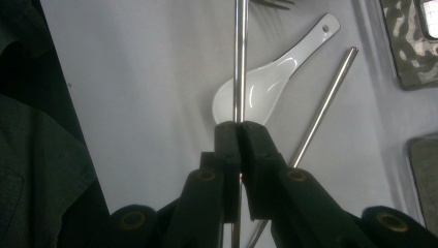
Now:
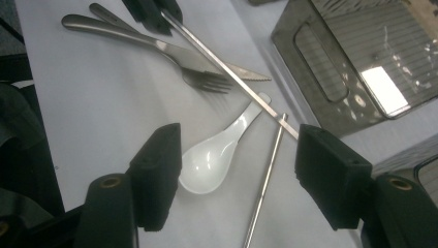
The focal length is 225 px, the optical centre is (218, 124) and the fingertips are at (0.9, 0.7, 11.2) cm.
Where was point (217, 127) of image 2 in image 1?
[265, 56]
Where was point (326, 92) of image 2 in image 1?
[428, 21]
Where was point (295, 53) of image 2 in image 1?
out of view
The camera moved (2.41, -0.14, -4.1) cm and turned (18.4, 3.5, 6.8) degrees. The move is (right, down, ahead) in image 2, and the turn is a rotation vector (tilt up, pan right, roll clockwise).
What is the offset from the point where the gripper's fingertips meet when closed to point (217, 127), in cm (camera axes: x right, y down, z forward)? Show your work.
Match in image 1: (265, 56)
Lens distortion: small
With the camera's turn undone = (265, 56) rotated by (-18.4, -3.5, -6.8) degrees = (245, 126)
Shift in x = 245 - 217 = 28 px
Pixels from centre = 245 - 218 = 27 px
Depth = (focal length · move right - pixels from centre · move ahead) / shift = (225 · 2.41 - 27 · (-4.1)) / 28 = (542.25 - (-110.7)) / 28 = 652.95 / 28 = 23.3 cm
Right of the camera = (x - centre x) · depth / focal length = (217 - 218) · 23.3 / 225 = -0.1 cm
Down from the camera = (y - centre y) · depth / focal length = (127 - 124) · 23.3 / 225 = 0.3 cm
From the fingertips = (right, down, depth) - fingertips = (-0.1, 0.3, 23.3) - (0.9, 0.7, 11.2) = (-1.0, -0.4, 12.1) cm
Is that point where the fingertips would close? no
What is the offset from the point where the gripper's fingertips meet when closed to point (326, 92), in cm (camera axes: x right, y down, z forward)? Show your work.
Match in image 1: (428, 21)
Lens distortion: small
With the camera's turn undone = (428, 21) rotated by (-18.4, -3.5, -6.8) degrees = (378, 83)
Shift in x = 378 - 326 = 52 px
Pixels from centre = 378 - 218 = 160 px
Depth = (focal length · move right - pixels from centre · move ahead) / shift = (225 · 2.41 - 160 · (-4.1)) / 52 = (542.25 - (-656)) / 52 = 1198.25 / 52 = 23.0 cm
Right of the camera = (x - centre x) · depth / focal length = (326 - 218) · 23.0 / 225 = 11.0 cm
Down from the camera = (y - centre y) · depth / focal length = (92 - 124) · 23.0 / 225 = -3.3 cm
From the fingertips = (right, down, depth) - fingertips = (11.0, -3.3, 23.0) - (0.9, 0.7, 11.2) = (10.1, -4.0, 11.8) cm
Is that point where the fingertips would close? no
